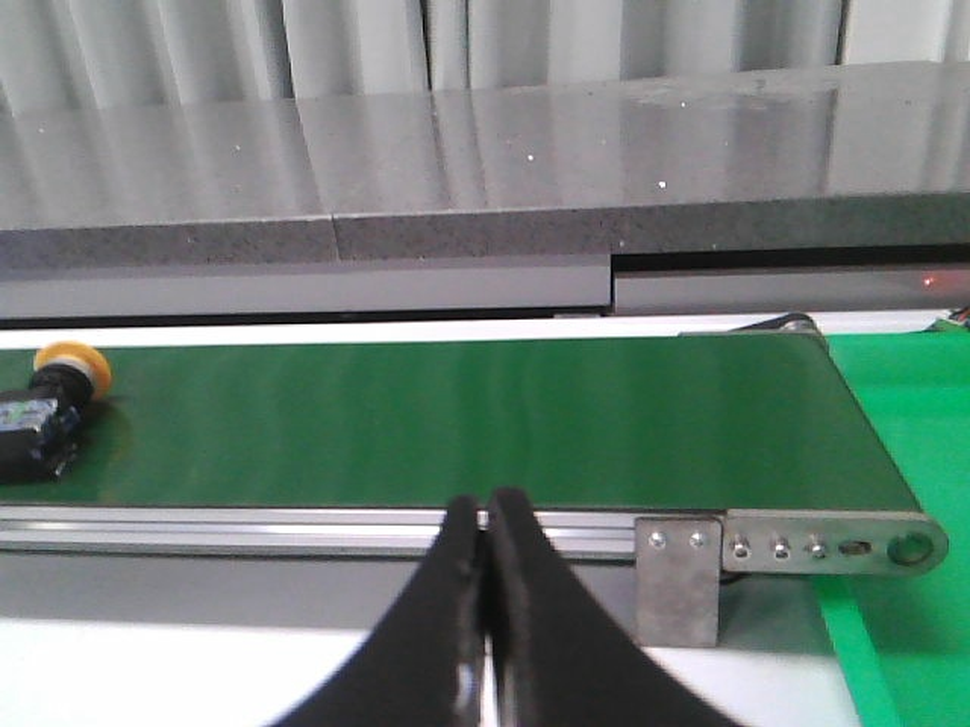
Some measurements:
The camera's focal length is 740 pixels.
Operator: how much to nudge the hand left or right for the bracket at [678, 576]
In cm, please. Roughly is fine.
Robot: Roughly 8 cm to the right for the bracket at [678, 576].
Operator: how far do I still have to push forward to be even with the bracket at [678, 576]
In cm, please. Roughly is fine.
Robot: The bracket at [678, 576]: 16 cm.
